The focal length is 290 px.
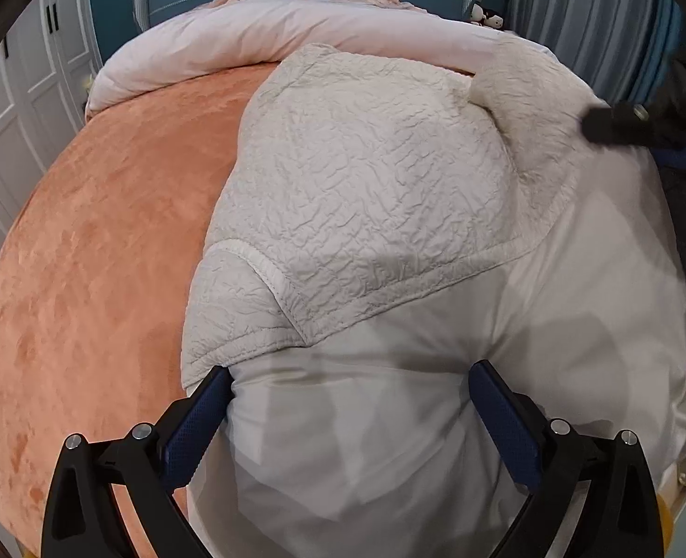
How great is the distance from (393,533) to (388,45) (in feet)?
2.885

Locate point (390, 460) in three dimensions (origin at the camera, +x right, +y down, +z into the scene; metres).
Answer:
(0.017, 0.066, 0.090)

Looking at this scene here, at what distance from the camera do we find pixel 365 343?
0.354 feet

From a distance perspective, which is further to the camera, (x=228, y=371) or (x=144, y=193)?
(x=144, y=193)

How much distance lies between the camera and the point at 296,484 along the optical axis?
8.4 centimetres

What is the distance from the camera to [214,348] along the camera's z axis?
10.7cm

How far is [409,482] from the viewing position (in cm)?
8.5

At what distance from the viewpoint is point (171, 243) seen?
9.95 inches

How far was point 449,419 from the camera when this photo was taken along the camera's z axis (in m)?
0.099

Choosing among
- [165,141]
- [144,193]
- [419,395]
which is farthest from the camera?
[165,141]

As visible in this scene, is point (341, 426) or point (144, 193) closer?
point (341, 426)

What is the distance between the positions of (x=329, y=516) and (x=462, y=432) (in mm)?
62

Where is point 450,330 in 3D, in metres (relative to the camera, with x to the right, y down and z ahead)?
(0.044, 0.021, 0.112)

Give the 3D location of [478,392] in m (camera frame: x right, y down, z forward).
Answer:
(0.052, 0.043, 0.097)

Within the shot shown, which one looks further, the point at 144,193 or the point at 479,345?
the point at 144,193

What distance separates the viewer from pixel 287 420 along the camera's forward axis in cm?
9.4

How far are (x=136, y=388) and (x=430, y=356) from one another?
21.5 cm

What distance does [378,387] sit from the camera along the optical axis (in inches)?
4.04

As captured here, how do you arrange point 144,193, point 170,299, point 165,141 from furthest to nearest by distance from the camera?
point 165,141 > point 144,193 > point 170,299

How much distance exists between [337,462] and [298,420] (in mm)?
21

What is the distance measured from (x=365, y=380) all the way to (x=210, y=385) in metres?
0.058

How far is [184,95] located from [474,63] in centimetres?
80.0

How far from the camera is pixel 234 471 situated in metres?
0.088
